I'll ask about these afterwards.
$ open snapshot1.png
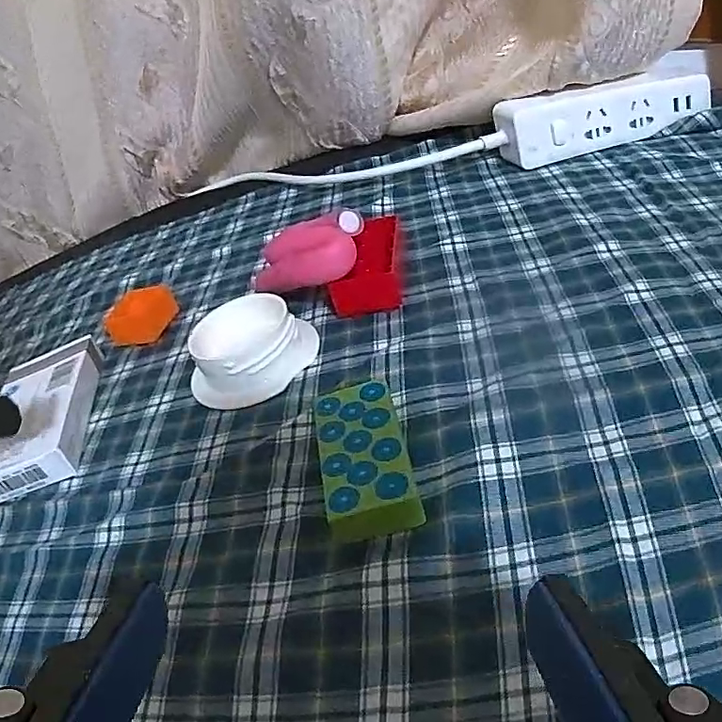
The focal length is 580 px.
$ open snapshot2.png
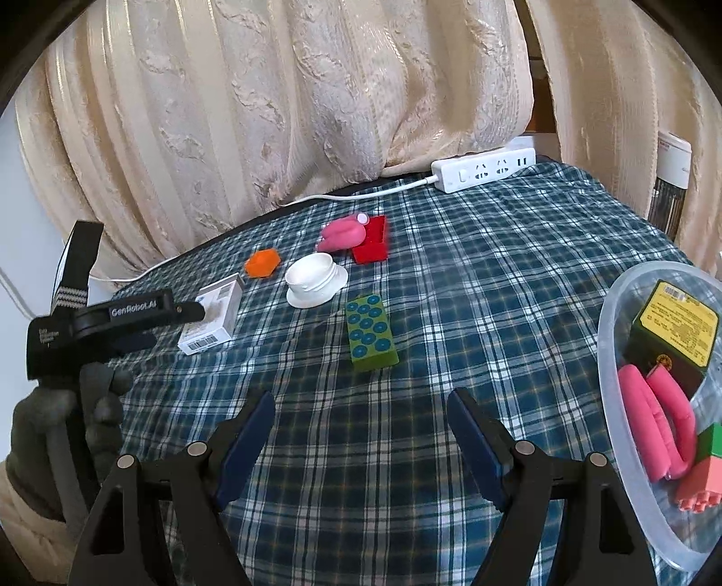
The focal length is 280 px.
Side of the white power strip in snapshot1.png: right.
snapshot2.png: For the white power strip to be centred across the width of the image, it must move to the left.
